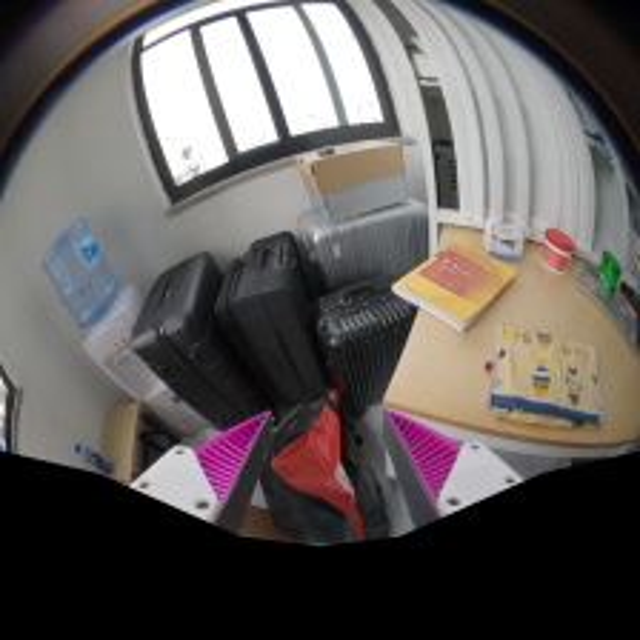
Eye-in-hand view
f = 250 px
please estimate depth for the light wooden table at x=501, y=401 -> 0.251 meters
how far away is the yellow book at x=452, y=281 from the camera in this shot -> 0.424 meters
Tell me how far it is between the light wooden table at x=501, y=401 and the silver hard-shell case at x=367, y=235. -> 0.714 meters
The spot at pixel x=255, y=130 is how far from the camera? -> 0.839 meters
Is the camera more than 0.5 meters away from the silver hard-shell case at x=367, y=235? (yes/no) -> Yes
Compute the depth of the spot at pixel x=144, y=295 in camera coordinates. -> 1.002 meters
